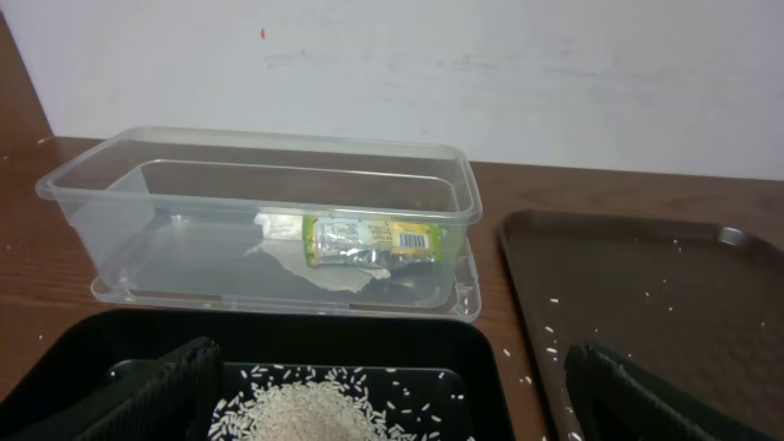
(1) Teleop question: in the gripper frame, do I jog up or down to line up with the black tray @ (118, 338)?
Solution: down
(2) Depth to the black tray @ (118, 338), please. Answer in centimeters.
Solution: 26.4 cm
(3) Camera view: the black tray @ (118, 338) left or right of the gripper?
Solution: left
